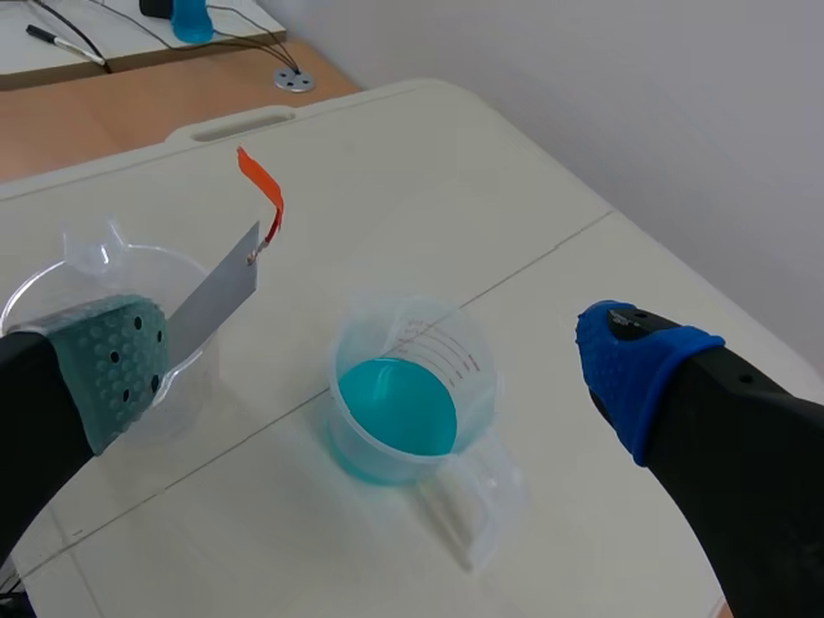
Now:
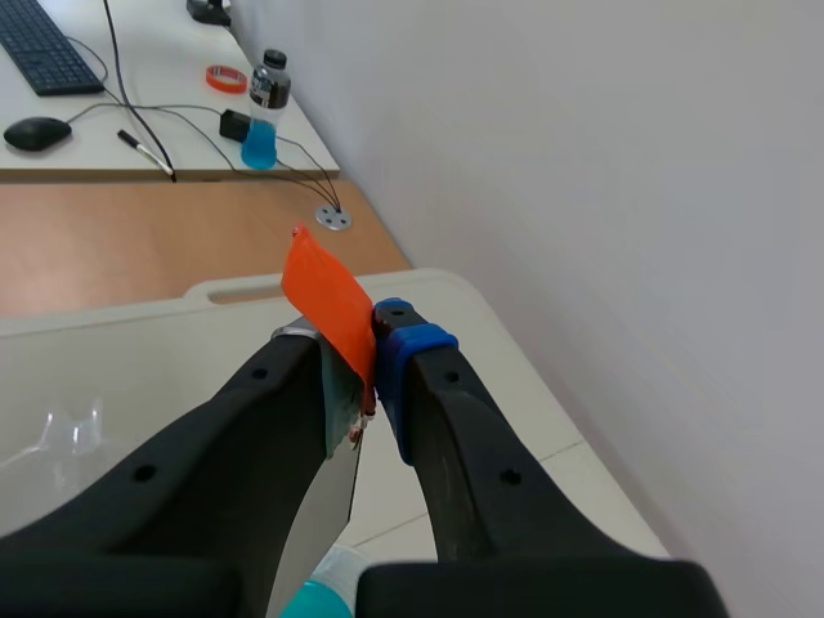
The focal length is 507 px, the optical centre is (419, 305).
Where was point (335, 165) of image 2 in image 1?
[279, 26]
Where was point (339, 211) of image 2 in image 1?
[298, 73]
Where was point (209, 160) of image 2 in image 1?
[140, 43]
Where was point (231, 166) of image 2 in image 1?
[166, 46]
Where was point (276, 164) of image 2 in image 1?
[214, 34]
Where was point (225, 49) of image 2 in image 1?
out of view
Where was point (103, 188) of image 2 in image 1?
[34, 92]
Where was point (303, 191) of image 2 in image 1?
[253, 58]
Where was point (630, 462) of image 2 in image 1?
[659, 241]
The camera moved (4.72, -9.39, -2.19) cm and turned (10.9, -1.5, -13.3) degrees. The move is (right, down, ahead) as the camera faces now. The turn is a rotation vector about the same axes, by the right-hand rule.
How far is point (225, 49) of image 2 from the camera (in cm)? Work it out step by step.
In image 1: out of view, so can't triangulate
Estimated depth ≈ 126.5 cm
